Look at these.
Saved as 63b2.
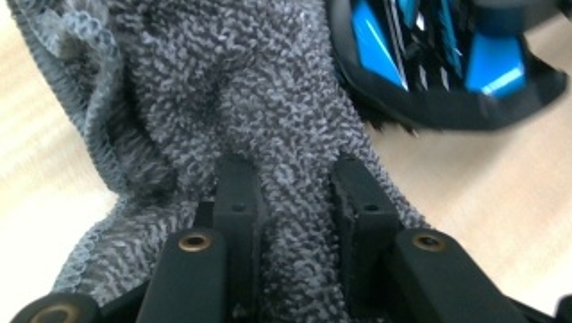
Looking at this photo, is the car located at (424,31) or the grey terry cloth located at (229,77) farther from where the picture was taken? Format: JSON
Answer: {"estimate": "car"}
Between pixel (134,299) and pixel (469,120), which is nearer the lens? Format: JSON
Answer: {"estimate": "pixel (134,299)"}
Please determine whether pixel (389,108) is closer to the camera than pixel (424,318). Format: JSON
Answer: {"estimate": false}
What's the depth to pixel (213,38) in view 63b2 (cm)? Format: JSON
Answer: {"estimate_cm": 8}
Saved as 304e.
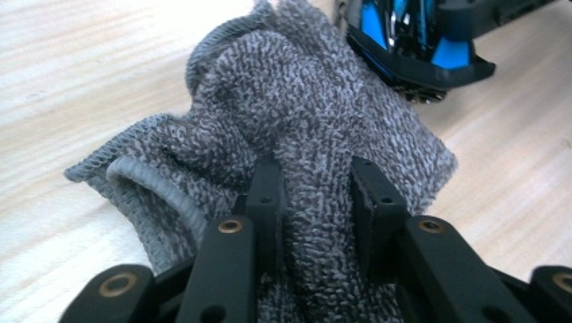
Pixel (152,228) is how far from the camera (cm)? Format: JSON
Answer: {"estimate_cm": 9}
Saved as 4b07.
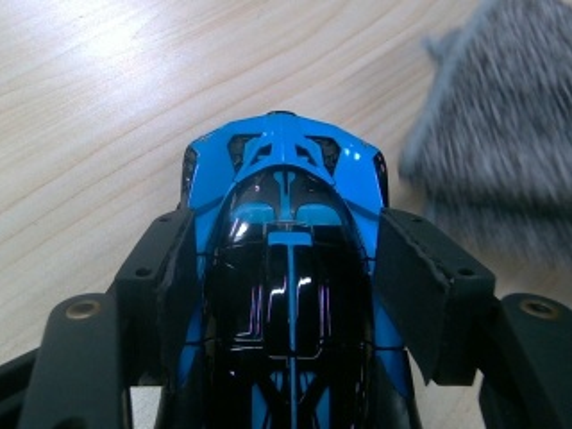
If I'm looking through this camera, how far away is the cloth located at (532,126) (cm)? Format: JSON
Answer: {"estimate_cm": 14}
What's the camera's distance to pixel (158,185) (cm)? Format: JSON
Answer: {"estimate_cm": 15}
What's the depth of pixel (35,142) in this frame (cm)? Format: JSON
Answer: {"estimate_cm": 15}
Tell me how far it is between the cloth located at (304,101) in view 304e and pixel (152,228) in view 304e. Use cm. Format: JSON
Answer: {"estimate_cm": 6}
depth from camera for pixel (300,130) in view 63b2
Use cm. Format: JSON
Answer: {"estimate_cm": 8}
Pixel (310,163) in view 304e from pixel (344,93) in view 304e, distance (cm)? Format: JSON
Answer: {"estimate_cm": 3}
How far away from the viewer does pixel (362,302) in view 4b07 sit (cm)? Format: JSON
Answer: {"estimate_cm": 9}
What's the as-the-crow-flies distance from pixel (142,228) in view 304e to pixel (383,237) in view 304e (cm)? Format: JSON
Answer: {"estimate_cm": 7}
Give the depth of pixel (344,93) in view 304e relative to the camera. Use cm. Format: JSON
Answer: {"estimate_cm": 10}
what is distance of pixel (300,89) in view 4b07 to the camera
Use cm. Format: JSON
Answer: {"estimate_cm": 18}
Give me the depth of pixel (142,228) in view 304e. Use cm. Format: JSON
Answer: {"estimate_cm": 9}
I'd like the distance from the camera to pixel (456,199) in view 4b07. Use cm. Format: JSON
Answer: {"estimate_cm": 15}
